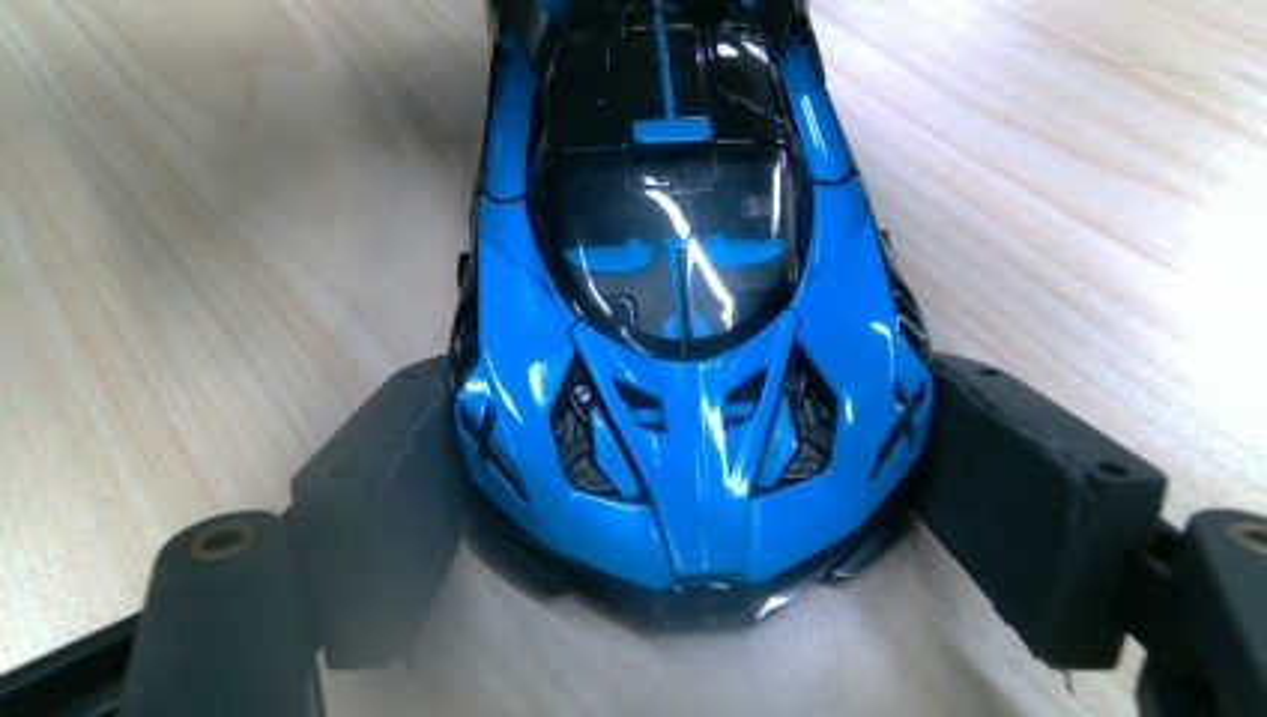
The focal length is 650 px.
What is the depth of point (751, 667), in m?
0.09
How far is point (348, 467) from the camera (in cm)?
6.4
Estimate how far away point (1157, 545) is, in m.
0.06
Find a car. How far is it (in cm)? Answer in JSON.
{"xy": [691, 380], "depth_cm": 8.8}
